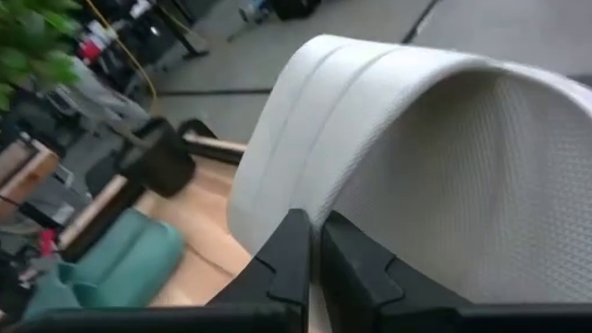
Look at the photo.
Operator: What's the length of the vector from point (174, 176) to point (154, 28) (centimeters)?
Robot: It comes to 461.4 centimeters.
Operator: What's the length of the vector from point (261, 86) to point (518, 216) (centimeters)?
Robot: It comes to 306.2 centimeters.
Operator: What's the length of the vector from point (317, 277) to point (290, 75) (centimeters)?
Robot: It comes to 6.7 centimeters.
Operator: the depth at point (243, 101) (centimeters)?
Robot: Maybe 305.7 centimeters.
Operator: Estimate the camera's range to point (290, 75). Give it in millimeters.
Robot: The camera is 128 millimeters from point (290, 75).
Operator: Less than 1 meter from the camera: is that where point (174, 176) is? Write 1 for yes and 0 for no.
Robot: 1
